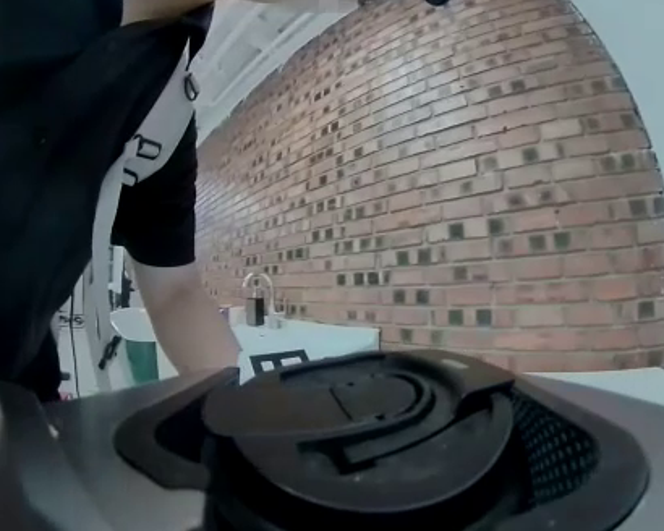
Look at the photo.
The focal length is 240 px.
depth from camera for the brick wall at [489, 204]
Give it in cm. 55.3 cm.
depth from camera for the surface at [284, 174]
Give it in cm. 118.5 cm.
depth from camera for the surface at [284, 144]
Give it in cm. 121.3 cm.
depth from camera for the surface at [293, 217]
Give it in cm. 110.3 cm.
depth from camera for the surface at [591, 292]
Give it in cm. 37.6 cm.
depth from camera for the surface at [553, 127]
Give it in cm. 42.7 cm.
